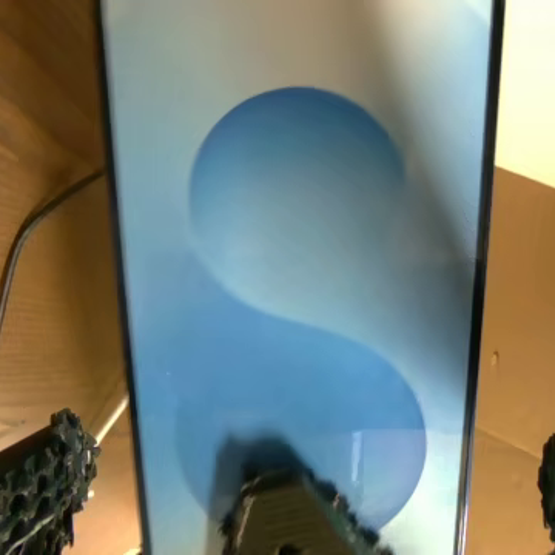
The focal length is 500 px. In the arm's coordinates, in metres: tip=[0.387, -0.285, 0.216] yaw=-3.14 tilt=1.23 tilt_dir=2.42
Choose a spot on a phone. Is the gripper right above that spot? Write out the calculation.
Phone: pixel (302, 108)
Where the gripper would land: (186, 389)
Error right in the image ≈ 0.050 m
Error up in the image ≈ 0.031 m
Image right, in the arm's axes = (cos(yaw), sin(yaw)) = (cos(-3.14), sin(-3.14)) = (-1.000, -0.002)
Image up, in the arm's axes = (-sin(yaw), cos(yaw)) = (0.002, -1.000)
Move = error right * image right + error up * image up = 0.050 * (-1.000, -0.002) + 0.031 * (0.002, -1.000) = (-0.050, -0.031) m
Target = tip + move = (0.387, -0.285) + (-0.050, -0.031) = (0.337, -0.316) m
Length of the move = sqrt((-0.050)^2 + (-0.031)^2) = 0.059 m
Lined up (within 0.02 m)? 0.059 >= 0.02, so no
